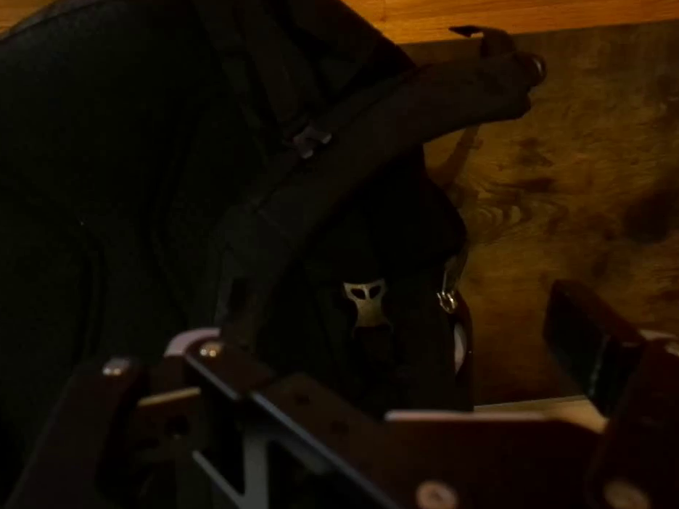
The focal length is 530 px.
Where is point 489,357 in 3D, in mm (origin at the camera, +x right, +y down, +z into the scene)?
(147, 103, 538)

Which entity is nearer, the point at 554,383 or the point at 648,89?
the point at 648,89

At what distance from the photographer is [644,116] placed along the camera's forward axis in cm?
48.2

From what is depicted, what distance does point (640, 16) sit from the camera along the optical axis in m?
0.458

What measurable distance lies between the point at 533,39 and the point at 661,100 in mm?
128

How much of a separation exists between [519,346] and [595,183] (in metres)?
0.169

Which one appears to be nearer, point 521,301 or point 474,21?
point 474,21

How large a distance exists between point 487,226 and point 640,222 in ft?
0.467

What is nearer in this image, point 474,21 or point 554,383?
point 474,21

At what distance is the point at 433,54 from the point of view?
0.448m

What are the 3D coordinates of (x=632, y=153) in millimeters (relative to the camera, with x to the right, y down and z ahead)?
(258, -90, 490)

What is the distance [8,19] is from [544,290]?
1.711 feet

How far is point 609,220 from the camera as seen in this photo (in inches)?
19.97

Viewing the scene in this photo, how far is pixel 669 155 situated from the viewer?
0.495m

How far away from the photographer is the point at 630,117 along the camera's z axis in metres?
0.481

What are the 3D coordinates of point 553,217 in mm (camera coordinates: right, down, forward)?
(194, -34, 500)

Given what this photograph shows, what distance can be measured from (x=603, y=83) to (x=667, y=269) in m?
0.191

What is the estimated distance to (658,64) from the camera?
471 millimetres

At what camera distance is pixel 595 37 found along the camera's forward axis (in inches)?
18.05

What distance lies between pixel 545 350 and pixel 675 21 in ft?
1.016

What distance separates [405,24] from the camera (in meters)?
0.439
